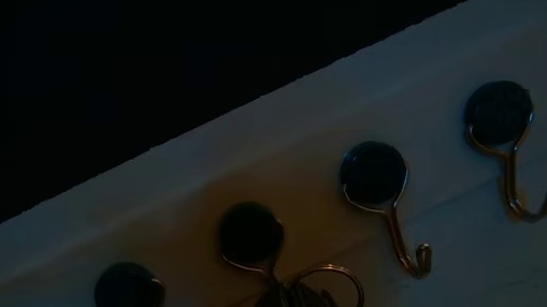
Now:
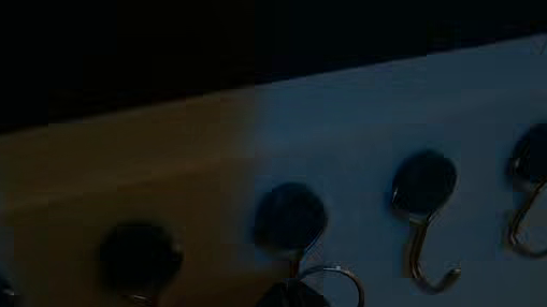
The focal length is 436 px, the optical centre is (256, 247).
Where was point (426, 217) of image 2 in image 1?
[388, 204]
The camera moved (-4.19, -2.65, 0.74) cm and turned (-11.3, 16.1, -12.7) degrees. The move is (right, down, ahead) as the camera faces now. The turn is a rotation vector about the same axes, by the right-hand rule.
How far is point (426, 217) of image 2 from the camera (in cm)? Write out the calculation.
In image 1: (388, 204)
Lens distortion: small
Without the rotation = (388, 204) rotated by (11.3, -16.1, 12.7) degrees = (280, 135)
Shift in x = 280 - 426 = -146 px
Pixels from centre = 280 - 256 = 24 px
Depth = (focal length * move right - pixels from centre * move ahead) / shift = (436 * (-4.19) - 24 * 0.74) / (-146) = (-1826.84 - 17.76) / (-146) = -1844.6 / (-146) = 12.6 cm
